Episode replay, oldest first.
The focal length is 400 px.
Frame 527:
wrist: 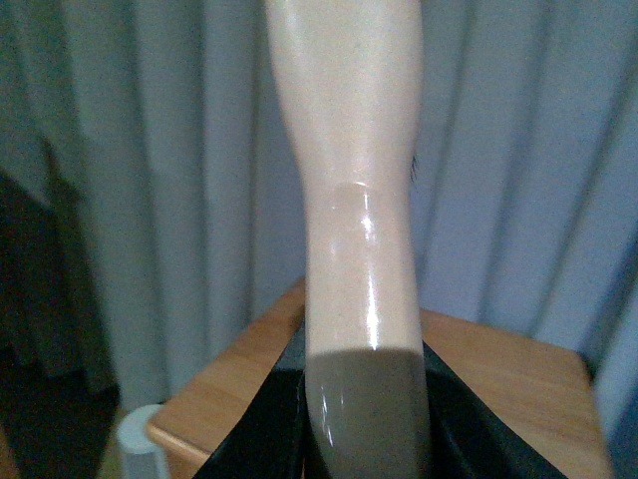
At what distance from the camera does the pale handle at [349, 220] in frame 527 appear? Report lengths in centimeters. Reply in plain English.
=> Seen from the camera, the pale handle at [349, 220] in frame 527 lies at a depth of 7.8 cm.
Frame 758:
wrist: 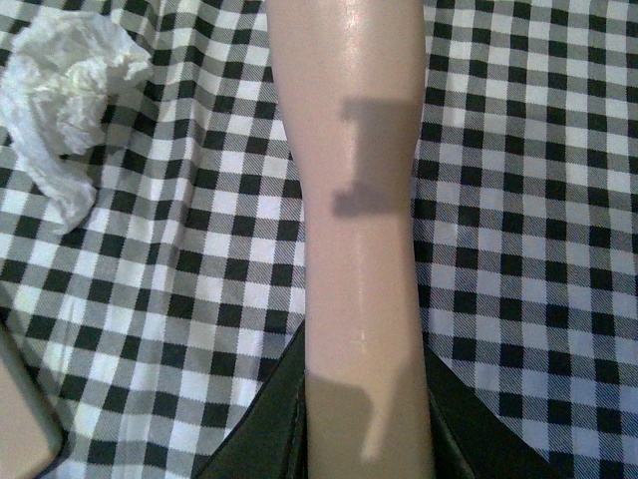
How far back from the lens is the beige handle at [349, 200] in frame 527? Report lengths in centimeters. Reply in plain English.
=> The distance from the camera to the beige handle at [349, 200] in frame 527 is 7.9 cm.
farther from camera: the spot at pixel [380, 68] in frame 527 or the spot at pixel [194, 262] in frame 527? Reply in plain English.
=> Between the spot at pixel [380, 68] in frame 527 and the spot at pixel [194, 262] in frame 527, the object deeper in the scene is the spot at pixel [194, 262] in frame 527.
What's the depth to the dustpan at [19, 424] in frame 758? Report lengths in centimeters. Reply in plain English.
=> The z-distance from the camera to the dustpan at [19, 424] in frame 758 is 15.1 cm.
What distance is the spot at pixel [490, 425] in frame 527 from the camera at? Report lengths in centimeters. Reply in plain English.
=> From where the picture was taken, the spot at pixel [490, 425] in frame 527 is about 6.6 cm away.
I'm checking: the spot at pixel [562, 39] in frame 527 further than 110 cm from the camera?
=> No.
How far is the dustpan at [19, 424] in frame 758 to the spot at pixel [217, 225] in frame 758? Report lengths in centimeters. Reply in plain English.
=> The real-world distance between the dustpan at [19, 424] in frame 758 and the spot at pixel [217, 225] in frame 758 is approximately 10.8 cm.
